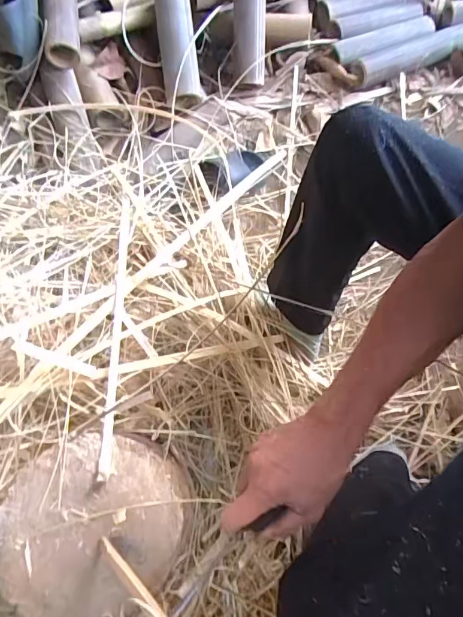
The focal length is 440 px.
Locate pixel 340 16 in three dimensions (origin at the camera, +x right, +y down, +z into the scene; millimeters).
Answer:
(296, -791, 1156)

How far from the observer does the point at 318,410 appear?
0.43 metres

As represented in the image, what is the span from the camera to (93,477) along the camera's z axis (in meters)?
0.63

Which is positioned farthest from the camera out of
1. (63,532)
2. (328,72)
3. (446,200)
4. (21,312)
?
(328,72)

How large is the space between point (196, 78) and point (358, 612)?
1005 mm

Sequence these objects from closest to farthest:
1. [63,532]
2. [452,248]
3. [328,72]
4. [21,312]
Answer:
[452,248] → [63,532] → [21,312] → [328,72]

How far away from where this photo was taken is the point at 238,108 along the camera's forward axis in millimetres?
1065

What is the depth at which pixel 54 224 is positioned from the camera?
86.5cm

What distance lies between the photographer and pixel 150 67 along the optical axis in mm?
994

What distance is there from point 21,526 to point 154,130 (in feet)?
2.68

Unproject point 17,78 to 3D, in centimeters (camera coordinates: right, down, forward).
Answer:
(-45.6, -49.2, 94.1)

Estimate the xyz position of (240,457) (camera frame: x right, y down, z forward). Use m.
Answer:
(0.016, 0.253, 0.766)

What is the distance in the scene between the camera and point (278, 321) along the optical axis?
0.79 meters

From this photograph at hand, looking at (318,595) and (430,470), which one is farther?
(430,470)

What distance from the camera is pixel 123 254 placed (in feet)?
2.78

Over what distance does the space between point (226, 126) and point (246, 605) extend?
94.3cm

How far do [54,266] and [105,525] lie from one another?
437mm

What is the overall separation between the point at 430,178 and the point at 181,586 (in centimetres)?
68.1

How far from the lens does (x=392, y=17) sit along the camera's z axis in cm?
116.5

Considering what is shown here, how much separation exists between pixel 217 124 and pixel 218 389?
2.007ft

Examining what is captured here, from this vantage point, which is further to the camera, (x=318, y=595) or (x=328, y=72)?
(x=328, y=72)

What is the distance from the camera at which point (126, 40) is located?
101.2 centimetres
